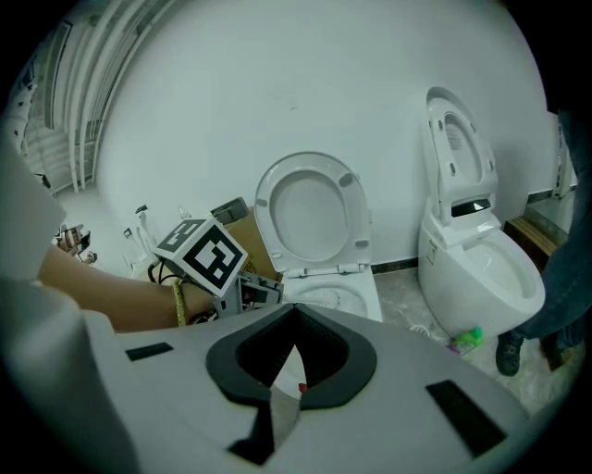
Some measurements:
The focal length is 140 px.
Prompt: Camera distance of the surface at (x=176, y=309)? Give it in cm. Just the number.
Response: 11.6

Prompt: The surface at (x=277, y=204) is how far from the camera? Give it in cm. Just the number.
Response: 44.3

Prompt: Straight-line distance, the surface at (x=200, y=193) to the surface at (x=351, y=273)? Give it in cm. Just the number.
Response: 95.0

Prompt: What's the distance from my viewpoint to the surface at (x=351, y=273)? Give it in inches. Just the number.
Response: 19.0

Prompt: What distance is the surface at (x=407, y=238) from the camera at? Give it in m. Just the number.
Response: 0.677

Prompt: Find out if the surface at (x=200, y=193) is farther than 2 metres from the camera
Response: No.

